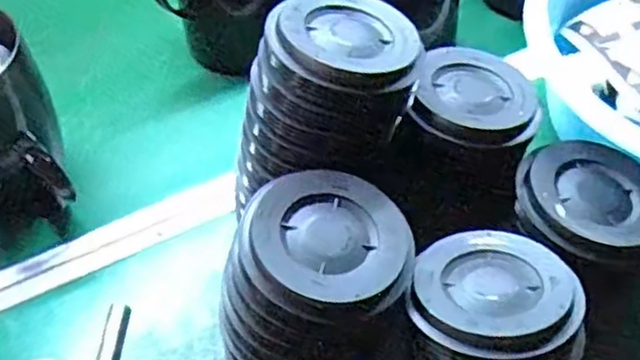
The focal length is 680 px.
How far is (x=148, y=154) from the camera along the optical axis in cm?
76.2

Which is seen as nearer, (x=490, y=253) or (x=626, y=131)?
(x=490, y=253)

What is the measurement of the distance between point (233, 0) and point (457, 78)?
30.8 centimetres

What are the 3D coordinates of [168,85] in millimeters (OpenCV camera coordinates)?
(-179, -111, 797)

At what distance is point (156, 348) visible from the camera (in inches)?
23.37

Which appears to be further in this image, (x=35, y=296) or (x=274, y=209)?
(x=35, y=296)

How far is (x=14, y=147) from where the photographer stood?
61.0 cm

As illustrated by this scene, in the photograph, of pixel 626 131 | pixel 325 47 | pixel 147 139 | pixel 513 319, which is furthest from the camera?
pixel 147 139

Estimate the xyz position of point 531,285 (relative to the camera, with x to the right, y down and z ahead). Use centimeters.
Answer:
(14.9, 7.4, 48.0)

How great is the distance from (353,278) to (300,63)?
0.535 ft

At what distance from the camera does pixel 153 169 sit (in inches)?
29.90

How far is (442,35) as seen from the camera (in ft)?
2.54

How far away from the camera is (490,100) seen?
572 mm

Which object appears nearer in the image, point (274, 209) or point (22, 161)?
point (274, 209)

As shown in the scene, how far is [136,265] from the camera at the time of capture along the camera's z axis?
644mm

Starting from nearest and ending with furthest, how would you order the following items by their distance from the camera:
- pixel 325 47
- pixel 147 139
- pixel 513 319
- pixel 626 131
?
pixel 513 319, pixel 325 47, pixel 626 131, pixel 147 139

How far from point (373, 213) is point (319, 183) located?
47 millimetres

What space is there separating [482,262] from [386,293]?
0.09m

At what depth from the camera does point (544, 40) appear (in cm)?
64.8

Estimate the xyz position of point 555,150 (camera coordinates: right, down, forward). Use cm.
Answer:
(19.7, -2.4, 57.0)

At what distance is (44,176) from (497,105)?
41.6 cm

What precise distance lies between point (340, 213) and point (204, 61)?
39.3 centimetres

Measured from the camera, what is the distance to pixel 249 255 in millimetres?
461
